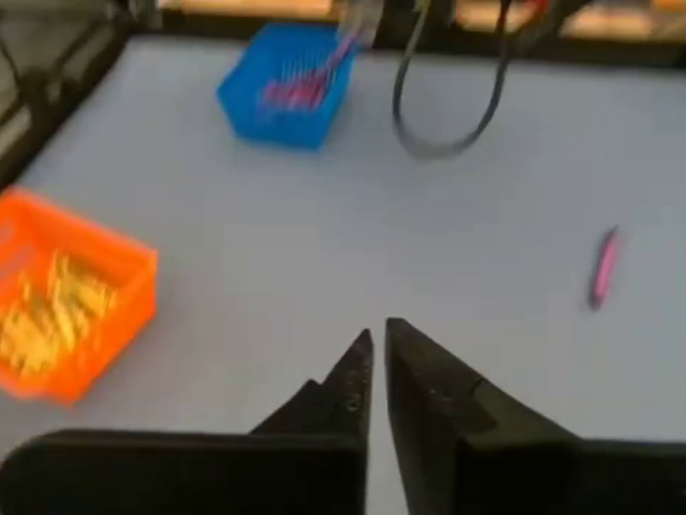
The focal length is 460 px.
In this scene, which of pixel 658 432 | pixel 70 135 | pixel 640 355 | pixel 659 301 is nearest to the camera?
pixel 658 432

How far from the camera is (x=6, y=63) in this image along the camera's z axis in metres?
2.181

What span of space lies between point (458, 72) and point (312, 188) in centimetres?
27.0

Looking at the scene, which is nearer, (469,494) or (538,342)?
(469,494)

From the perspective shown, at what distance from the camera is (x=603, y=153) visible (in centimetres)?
48.0

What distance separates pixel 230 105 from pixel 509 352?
340 millimetres

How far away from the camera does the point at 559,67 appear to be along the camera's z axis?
1.911 feet

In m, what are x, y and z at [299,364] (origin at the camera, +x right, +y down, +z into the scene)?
(-0.031, 0.075, 0.325)

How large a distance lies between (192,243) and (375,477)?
0.238 meters

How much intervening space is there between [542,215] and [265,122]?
0.915ft

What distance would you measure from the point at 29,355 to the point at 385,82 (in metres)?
0.462

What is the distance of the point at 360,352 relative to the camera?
0.285ft

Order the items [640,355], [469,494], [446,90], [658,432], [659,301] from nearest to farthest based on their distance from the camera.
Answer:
[469,494], [658,432], [640,355], [659,301], [446,90]

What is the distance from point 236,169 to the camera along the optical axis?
456mm

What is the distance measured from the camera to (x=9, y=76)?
2.106m

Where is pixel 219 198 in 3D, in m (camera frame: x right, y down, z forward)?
(-0.116, -0.056, 0.430)

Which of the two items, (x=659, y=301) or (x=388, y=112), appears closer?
(x=659, y=301)

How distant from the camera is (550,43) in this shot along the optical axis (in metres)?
0.594

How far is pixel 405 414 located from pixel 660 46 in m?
0.701

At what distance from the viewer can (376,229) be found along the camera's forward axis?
40.9 centimetres

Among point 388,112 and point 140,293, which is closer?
point 140,293

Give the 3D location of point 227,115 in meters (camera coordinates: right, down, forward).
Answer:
(-0.117, -0.144, 0.464)

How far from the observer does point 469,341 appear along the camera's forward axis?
34.1cm
